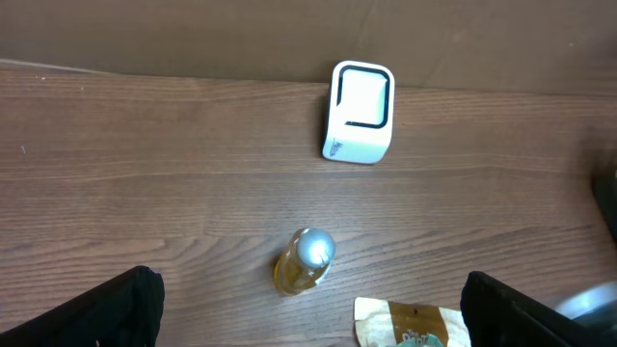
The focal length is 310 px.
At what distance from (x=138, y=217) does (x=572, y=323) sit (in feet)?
1.41

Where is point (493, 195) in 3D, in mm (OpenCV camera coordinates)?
(289, 33, 490)

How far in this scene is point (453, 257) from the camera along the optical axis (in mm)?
438

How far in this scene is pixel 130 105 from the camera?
0.46m

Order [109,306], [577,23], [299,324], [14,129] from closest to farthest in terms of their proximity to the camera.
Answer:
[109,306] < [299,324] < [14,129] < [577,23]

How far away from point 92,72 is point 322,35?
353mm

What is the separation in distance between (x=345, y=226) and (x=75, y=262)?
13.08 inches

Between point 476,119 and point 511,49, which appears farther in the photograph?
point 476,119

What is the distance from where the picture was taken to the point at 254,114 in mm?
483

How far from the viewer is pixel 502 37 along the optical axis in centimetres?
46.7

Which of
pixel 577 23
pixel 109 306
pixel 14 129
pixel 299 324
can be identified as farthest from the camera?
pixel 577 23

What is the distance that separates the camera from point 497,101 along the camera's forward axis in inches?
22.57

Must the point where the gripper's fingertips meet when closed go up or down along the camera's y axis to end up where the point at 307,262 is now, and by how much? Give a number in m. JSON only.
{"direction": "down", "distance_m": 0.036}

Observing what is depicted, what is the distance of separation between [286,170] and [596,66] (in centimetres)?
57.4

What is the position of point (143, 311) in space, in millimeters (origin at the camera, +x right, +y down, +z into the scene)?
(-47, 39, 88)

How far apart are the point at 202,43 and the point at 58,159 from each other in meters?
0.25

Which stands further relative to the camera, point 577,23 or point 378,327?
point 577,23

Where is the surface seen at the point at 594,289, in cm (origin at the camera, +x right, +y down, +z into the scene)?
(41.4, 16.8, 45.1)

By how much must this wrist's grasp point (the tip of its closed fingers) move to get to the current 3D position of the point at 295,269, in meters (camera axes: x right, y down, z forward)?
(-0.011, 0.047, 0.171)

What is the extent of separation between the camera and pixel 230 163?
444 millimetres

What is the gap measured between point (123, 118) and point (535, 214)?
640 mm

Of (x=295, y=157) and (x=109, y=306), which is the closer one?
(x=109, y=306)

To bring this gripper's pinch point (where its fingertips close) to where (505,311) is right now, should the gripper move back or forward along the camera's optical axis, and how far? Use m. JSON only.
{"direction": "back", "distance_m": 0.020}

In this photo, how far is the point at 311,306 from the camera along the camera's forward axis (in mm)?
384

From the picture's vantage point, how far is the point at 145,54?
46.2cm

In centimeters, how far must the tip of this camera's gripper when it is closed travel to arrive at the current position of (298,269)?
17.2

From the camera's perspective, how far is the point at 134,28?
16.60 inches
